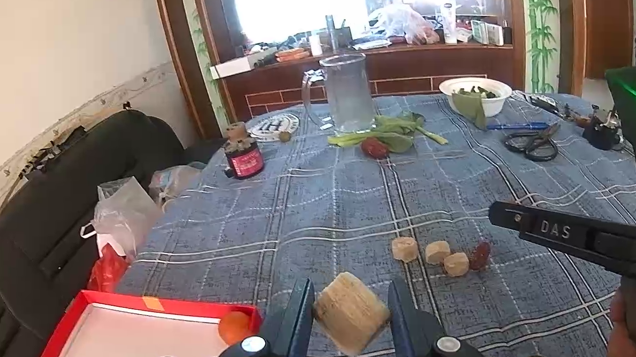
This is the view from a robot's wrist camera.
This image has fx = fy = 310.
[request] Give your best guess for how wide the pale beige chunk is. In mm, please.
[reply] approximately 26 millimeters
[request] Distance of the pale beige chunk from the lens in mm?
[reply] approximately 106 millimeters
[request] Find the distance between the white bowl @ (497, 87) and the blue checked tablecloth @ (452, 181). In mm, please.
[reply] approximately 330 millimeters
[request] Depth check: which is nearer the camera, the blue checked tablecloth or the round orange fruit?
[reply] the round orange fruit
